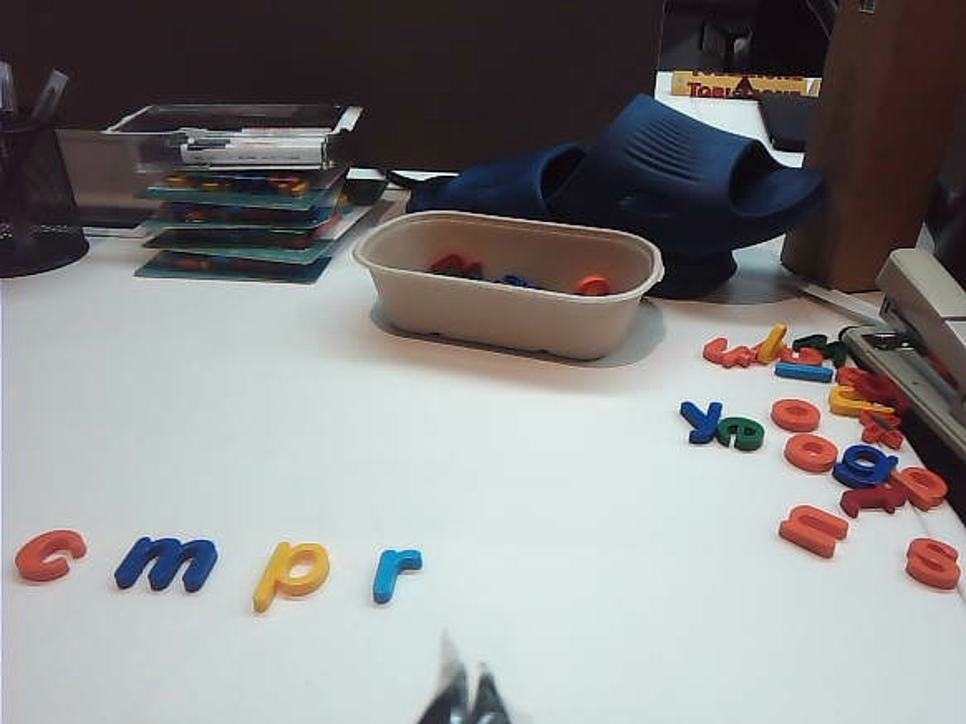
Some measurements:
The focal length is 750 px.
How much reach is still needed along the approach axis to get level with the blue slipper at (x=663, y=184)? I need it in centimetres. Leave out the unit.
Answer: 43.3
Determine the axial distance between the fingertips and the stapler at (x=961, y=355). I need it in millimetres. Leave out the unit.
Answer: 277
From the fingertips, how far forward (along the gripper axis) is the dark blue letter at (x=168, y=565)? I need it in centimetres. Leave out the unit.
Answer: 15.3
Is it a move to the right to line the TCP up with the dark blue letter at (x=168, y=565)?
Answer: no
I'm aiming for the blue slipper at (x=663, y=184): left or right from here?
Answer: right
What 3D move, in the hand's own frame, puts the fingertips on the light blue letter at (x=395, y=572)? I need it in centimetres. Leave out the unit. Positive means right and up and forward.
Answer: [-5.1, -13.2, 15.2]
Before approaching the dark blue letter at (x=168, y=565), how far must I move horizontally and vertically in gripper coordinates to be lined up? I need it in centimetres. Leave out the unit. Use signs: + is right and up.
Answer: [-14.0, -13.0]
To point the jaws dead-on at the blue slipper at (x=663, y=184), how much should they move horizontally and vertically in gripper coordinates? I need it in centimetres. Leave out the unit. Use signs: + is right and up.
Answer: [8.1, -5.9]
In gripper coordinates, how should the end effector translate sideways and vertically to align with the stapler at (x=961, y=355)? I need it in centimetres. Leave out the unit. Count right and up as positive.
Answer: [21.5, -10.0]
